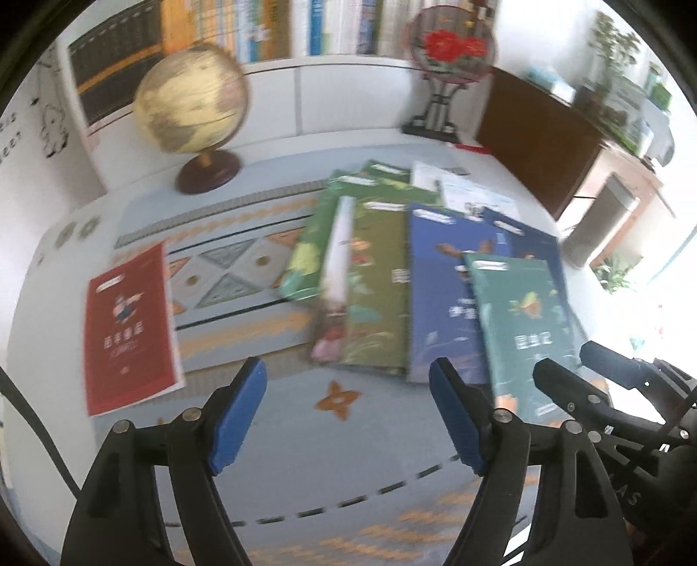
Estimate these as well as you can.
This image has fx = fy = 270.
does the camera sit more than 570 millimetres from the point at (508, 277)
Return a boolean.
false

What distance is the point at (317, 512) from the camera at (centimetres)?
18.3 centimetres

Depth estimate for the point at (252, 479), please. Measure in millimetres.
196 millimetres

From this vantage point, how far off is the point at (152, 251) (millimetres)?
330 millimetres

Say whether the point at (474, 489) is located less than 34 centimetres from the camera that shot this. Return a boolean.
true

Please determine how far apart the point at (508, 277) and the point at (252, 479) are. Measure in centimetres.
37.7 centimetres

